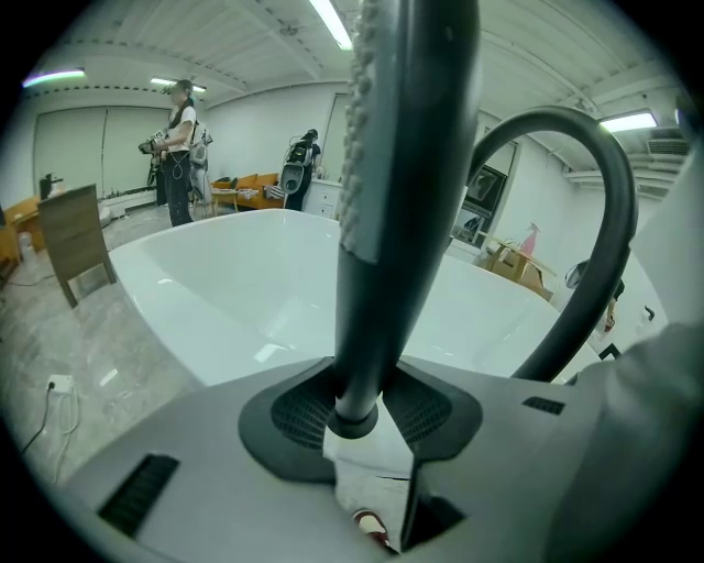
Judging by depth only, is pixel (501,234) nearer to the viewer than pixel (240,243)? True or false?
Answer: False
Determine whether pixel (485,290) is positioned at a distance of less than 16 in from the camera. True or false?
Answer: False
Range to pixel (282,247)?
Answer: 30.0 in
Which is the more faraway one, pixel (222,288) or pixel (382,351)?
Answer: Pixel (222,288)
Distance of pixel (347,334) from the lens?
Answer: 2.8 in
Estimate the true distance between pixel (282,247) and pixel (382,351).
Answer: 31.6 in
